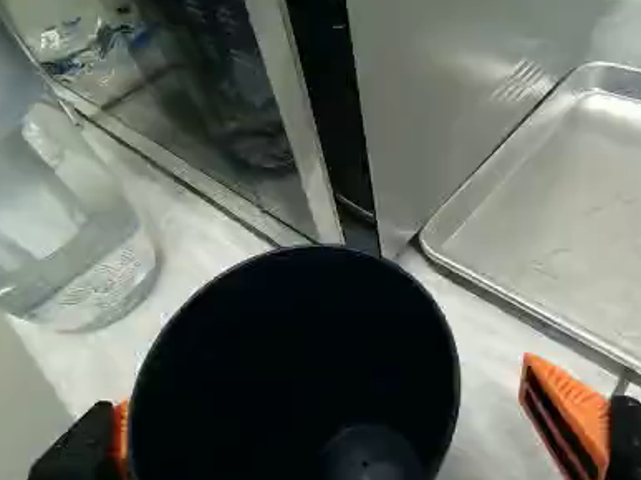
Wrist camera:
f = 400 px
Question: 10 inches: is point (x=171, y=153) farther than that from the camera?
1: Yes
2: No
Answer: 1

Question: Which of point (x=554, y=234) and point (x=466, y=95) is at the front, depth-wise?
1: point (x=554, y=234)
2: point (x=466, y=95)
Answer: 2

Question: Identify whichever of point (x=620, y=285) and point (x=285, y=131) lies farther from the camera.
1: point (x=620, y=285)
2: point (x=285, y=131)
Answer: 1

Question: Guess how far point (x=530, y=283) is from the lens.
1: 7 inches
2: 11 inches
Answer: 2

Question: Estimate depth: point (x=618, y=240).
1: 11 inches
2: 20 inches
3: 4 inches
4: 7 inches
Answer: 1

